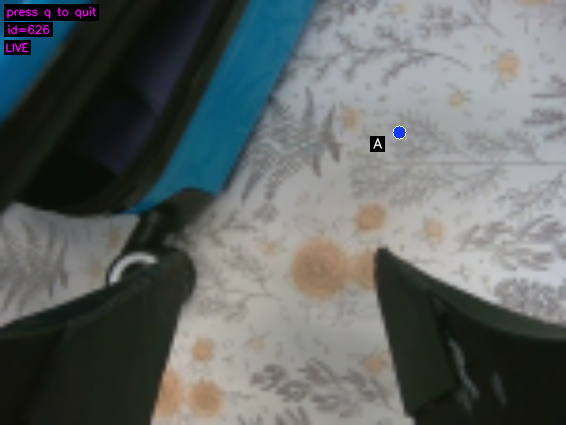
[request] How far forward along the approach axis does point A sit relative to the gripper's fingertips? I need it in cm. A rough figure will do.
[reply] 14 centimetres
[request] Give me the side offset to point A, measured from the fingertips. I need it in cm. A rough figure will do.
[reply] Right by 9 centimetres
